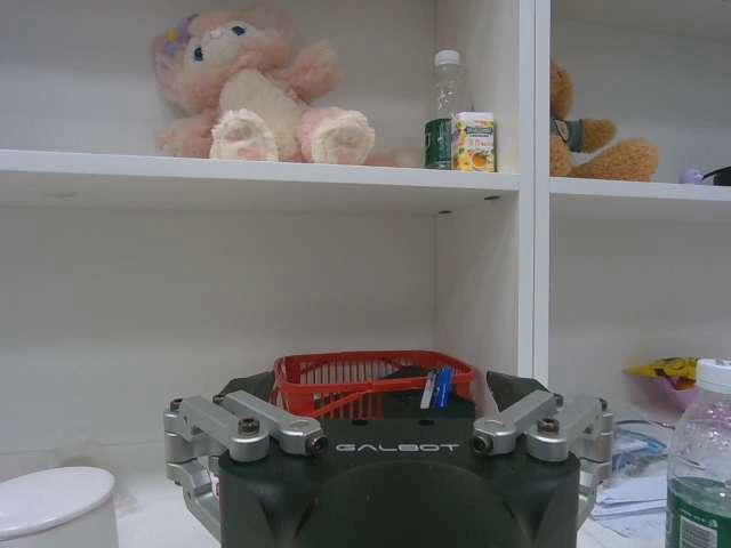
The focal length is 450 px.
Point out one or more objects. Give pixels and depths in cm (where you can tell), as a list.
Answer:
- green-labelled water bottle (698, 468)
- red basket (372, 379)
- mug (55, 506): 27.7 cm

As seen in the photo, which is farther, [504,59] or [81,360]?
[81,360]

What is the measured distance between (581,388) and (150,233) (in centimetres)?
74.6

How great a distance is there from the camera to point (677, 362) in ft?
2.380

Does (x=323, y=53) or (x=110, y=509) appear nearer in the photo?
(x=110, y=509)

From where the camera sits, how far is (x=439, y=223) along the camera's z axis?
0.693m

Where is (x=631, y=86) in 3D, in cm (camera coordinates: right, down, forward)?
(48.2, -34.2, 78.9)

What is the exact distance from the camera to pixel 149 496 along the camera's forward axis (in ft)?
1.546

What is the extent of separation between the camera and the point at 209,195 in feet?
1.643

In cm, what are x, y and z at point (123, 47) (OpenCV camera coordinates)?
(-32.4, -31.5, 60.2)

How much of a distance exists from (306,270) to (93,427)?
1.189 ft

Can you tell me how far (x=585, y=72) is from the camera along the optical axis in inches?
30.17

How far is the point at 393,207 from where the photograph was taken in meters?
0.603

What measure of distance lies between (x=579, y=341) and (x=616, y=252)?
172 mm

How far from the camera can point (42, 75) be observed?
58.2cm

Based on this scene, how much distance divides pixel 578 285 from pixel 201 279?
0.622 meters

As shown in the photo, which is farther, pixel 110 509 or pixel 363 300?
pixel 363 300

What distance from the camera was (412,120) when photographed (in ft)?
2.290
